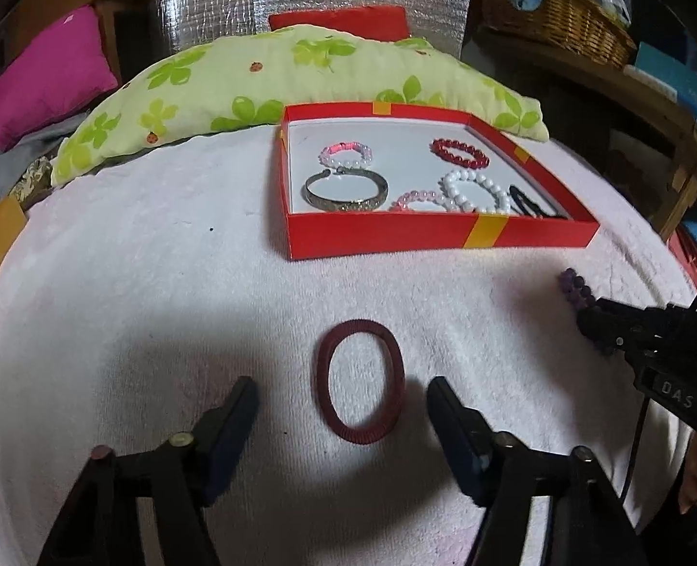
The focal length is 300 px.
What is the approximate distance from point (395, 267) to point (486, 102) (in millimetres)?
424

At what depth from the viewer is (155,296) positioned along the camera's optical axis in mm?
151

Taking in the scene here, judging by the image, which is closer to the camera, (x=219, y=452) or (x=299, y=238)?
(x=219, y=452)

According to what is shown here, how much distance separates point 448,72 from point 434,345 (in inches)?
17.65

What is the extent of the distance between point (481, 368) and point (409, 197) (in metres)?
0.133

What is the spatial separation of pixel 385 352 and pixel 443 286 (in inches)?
2.24

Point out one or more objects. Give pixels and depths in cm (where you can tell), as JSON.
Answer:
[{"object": "metal bangle", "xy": [345, 193]}, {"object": "bracelet", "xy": [577, 287]}, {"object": "wicker basket", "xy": [557, 16]}, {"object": "magenta cushion", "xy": [50, 94]}, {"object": "dark red hair band", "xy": [361, 386]}, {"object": "red tray", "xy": [436, 235], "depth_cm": 17.6}]

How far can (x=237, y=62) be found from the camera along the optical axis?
315mm

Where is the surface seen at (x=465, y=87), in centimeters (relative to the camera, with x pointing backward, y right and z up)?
(-37.6, 18.9, 31.9)

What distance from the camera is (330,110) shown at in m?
0.338

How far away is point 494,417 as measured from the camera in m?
0.115

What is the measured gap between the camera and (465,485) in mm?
68

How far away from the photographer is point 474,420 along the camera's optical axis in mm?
81

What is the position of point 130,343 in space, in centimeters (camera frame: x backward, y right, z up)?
(-12.8, -12.0, -3.2)

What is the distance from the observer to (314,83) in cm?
33.9

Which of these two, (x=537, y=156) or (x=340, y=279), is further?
(x=537, y=156)

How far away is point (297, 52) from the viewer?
0.332 meters

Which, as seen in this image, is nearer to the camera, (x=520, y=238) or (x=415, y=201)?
(x=520, y=238)
